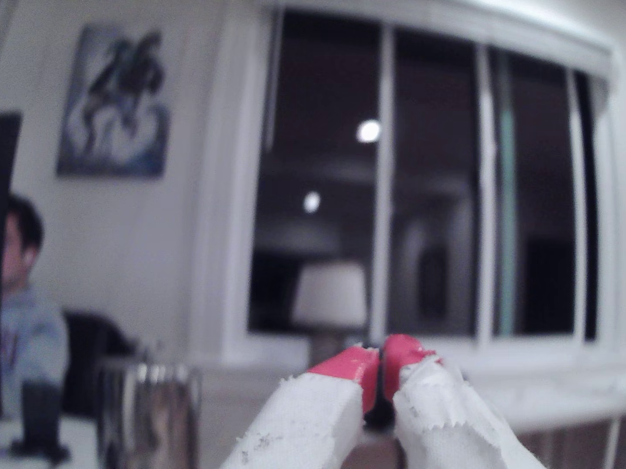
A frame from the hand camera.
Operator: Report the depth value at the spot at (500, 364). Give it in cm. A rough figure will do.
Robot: Approx. 202 cm.
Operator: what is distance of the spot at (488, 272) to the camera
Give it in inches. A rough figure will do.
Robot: Approx. 81 in.
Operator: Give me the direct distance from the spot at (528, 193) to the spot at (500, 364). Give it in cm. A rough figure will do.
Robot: Approx. 73 cm.
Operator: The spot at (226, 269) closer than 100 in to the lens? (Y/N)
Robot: Y.
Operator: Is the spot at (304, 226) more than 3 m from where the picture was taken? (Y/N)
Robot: N.
